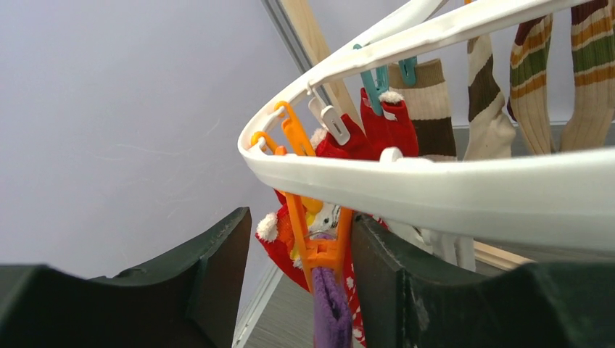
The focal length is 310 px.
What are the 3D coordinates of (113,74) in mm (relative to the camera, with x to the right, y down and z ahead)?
(-299, -163, 488)

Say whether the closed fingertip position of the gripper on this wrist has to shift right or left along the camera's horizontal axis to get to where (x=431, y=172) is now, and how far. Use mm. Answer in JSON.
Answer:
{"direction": "right", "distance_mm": 39}

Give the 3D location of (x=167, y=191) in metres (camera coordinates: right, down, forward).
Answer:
(-0.247, 0.024, 0.566)

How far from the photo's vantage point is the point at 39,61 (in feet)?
1.381

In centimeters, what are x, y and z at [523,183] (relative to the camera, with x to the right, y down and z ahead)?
(5.1, 0.1, 7.2)

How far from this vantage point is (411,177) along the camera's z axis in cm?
9.3

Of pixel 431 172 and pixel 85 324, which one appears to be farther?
pixel 431 172

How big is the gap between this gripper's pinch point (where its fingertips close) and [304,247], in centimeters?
2.6

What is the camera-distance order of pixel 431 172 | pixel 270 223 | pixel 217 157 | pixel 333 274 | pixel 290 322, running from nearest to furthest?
1. pixel 431 172
2. pixel 333 274
3. pixel 270 223
4. pixel 290 322
5. pixel 217 157

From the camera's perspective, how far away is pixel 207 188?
24.68 inches

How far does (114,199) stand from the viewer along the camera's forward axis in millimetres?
502

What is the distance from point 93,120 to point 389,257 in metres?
0.529

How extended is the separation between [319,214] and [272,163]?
1.78 inches

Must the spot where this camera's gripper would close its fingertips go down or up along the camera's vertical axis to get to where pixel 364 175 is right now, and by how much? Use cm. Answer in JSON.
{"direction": "up", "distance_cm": 1.9}

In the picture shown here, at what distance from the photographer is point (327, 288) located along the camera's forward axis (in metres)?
0.156

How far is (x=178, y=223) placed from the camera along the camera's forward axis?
58.8cm

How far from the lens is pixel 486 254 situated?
1.571 ft

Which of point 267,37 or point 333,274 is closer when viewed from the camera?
point 333,274

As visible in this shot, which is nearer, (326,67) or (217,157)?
(326,67)

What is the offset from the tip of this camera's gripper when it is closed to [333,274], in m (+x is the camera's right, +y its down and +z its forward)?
(0.018, 0.031, 0.011)

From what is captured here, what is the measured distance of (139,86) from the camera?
1.700 feet

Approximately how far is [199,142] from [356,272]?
0.541 meters

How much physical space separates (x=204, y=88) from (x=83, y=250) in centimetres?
34.6

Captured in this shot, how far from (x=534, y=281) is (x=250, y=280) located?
28.22 inches

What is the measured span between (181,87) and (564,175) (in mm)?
601

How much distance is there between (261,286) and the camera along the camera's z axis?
687mm

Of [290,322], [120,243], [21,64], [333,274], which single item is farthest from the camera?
[290,322]
